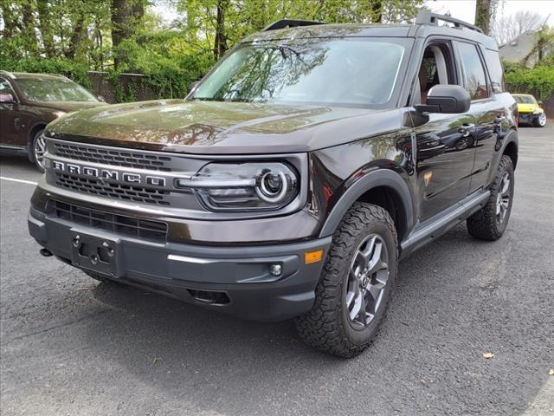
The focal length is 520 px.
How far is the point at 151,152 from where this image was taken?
2455 millimetres

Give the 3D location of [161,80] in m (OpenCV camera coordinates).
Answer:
(-3.53, -3.90, 15.89)

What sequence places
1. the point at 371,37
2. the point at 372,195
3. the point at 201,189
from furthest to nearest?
the point at 371,37, the point at 372,195, the point at 201,189

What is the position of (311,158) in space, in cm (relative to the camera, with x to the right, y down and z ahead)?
(16, -24, 247)

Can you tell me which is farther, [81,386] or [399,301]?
[399,301]

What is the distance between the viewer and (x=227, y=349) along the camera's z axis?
3.06 meters

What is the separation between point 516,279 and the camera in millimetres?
4246

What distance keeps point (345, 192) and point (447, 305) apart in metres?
1.58

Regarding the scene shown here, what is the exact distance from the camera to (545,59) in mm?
37250

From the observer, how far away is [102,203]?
8.56 feet

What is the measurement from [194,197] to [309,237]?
1.87 ft

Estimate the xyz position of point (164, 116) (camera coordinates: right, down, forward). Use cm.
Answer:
(-62, -50, 287)

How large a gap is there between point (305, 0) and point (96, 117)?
1446 cm

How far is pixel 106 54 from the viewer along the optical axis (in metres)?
15.3

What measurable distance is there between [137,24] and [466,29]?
1349cm

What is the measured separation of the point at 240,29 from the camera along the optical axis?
15727mm

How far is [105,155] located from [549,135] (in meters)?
21.4

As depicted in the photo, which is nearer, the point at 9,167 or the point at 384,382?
the point at 384,382

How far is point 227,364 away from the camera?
2.90 meters

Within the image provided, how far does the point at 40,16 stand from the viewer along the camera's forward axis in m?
14.1

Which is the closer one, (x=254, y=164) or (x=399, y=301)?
(x=254, y=164)

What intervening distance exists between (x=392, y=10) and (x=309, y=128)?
21569 mm

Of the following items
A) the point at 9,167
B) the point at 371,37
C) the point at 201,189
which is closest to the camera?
the point at 201,189
